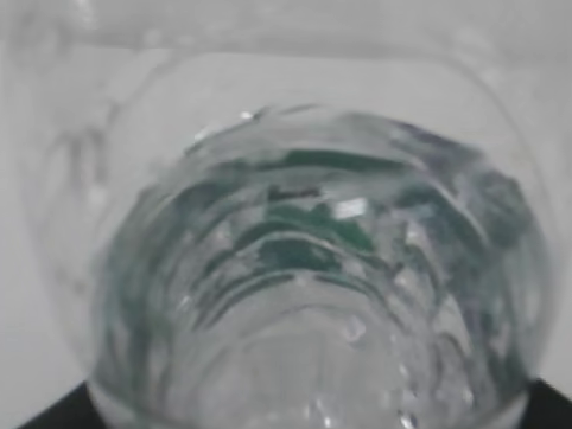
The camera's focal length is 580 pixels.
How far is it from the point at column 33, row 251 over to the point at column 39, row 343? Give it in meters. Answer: Somewhere around 0.055 m.
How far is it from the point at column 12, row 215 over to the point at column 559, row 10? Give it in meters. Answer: Somewhere around 0.323 m.
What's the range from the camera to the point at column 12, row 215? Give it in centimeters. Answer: Looks like 27.8 cm.
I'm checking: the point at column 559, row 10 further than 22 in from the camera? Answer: no
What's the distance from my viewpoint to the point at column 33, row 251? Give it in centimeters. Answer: The point at column 33, row 251 sits about 25.8 cm away.
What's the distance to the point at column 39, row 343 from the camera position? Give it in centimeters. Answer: That's 21.6 cm.
